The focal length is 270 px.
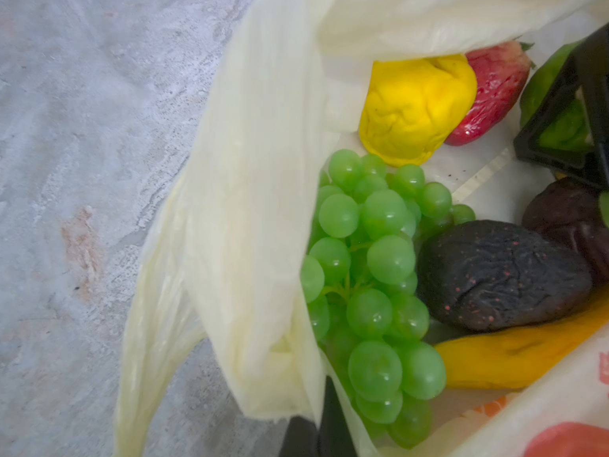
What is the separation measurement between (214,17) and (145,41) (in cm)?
6.2

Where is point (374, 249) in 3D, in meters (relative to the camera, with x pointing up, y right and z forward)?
(-0.008, 0.028, 0.103)

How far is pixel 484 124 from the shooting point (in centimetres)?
17.8

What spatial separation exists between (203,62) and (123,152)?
95 millimetres

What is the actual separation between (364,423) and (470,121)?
183 millimetres

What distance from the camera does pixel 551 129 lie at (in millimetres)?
157

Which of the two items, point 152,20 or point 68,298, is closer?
point 68,298

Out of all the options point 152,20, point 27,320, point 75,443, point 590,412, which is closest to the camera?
point 590,412

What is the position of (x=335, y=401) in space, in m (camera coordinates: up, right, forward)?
(-0.048, 0.009, 0.077)

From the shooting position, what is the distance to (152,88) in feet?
0.713

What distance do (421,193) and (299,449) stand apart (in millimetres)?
120

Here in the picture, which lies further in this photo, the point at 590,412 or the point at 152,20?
the point at 152,20

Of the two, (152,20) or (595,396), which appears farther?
(152,20)

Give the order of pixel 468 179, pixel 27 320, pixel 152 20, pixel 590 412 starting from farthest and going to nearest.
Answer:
pixel 152 20
pixel 468 179
pixel 27 320
pixel 590 412

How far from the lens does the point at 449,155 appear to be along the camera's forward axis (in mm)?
195

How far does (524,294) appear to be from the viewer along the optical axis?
114mm

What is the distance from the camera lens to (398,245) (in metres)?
0.099

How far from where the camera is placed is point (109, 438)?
0.135m

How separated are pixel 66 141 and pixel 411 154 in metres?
0.236

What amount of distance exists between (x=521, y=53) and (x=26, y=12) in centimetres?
39.3

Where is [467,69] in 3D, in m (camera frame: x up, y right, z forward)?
(0.084, 0.093, 0.147)

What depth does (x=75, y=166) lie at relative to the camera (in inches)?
7.55

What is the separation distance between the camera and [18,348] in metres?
0.150
